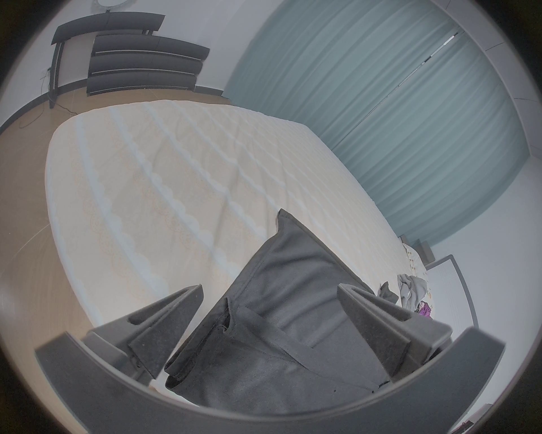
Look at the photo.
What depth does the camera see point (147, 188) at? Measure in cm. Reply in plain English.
The depth is 15.7 cm.
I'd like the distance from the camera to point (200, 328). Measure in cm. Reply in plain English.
That's 11.5 cm.
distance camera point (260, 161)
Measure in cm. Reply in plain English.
Estimated at 35.1 cm.
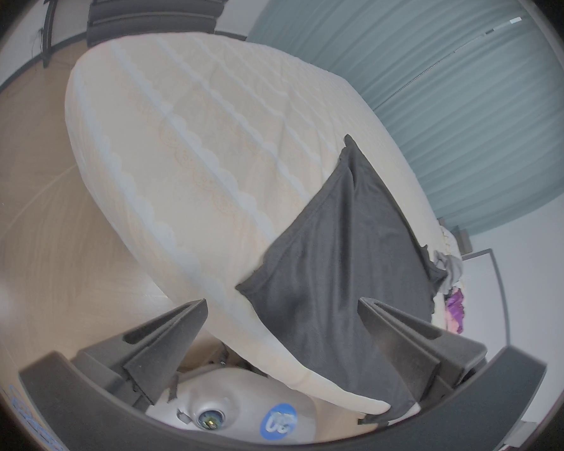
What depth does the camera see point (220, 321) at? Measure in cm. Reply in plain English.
The depth is 12.3 cm.
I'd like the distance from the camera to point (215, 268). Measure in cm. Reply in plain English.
That's 12.5 cm.
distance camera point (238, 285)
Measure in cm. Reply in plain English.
Estimated at 12.7 cm.
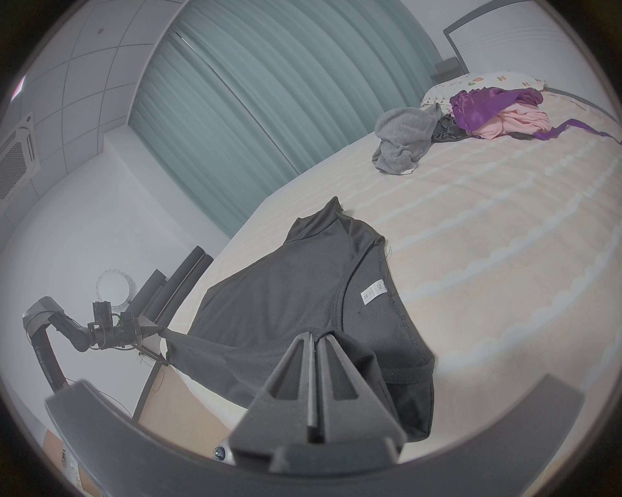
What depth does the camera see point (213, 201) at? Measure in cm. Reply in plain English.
The depth is 212.5 cm.
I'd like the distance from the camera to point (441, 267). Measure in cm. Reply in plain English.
That's 15.3 cm.
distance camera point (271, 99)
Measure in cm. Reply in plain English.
Estimated at 117.1 cm.
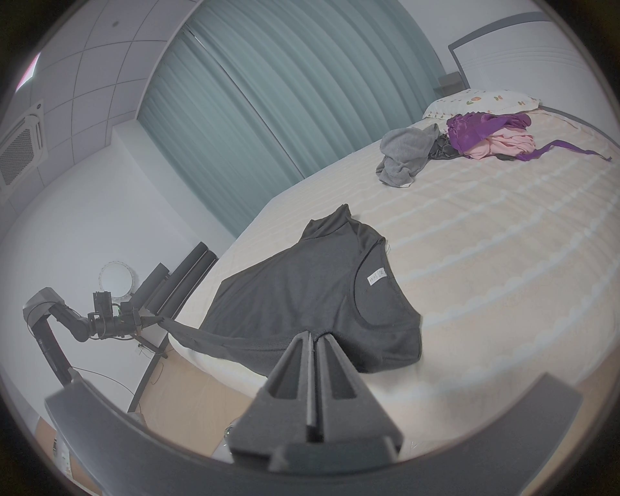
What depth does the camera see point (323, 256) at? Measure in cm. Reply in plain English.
The depth is 38.2 cm.
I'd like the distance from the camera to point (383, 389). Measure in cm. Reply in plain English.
That's 13.6 cm.
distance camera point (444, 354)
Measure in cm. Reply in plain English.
Estimated at 12.7 cm.
